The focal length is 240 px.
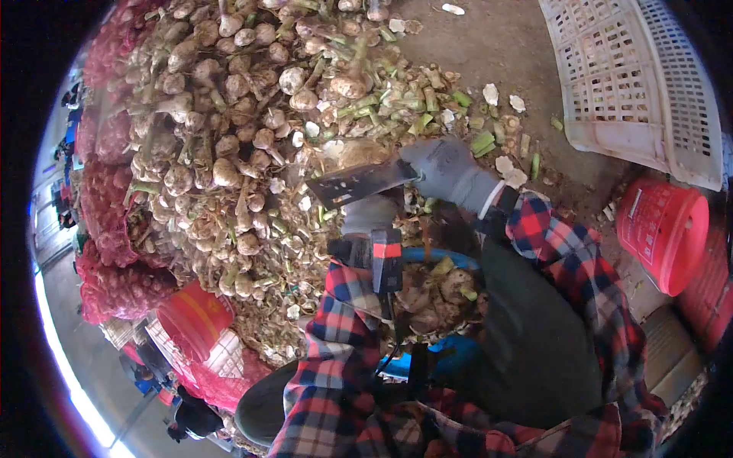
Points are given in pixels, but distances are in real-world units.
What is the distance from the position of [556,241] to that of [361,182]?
236 mm

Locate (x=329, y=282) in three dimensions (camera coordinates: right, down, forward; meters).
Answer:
(-0.070, 0.062, 0.271)

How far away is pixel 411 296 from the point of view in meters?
0.34

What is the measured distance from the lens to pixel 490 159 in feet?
1.32

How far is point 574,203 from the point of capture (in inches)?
15.97

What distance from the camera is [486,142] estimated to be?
391 millimetres

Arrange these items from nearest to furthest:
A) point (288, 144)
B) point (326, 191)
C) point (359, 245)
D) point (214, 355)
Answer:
1. point (326, 191)
2. point (359, 245)
3. point (288, 144)
4. point (214, 355)

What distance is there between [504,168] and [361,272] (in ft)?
1.09

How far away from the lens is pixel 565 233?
0.695 ft

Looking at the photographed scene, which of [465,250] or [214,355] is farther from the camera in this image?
[214,355]

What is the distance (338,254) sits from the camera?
0.904 ft

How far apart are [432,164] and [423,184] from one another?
0.03m

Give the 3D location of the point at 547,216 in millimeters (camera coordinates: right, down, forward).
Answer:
(185, -16, 226)

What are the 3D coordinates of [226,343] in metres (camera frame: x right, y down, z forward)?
(-0.686, 0.479, 0.737)

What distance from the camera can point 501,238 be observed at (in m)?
0.29

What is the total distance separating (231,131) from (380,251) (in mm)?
413

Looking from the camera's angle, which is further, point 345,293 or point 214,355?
point 214,355

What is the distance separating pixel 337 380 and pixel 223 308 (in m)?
0.71

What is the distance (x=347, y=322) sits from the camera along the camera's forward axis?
253 mm

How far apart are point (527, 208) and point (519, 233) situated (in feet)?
0.10

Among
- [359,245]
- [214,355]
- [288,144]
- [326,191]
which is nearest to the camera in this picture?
[326,191]

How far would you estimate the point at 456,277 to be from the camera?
367 millimetres
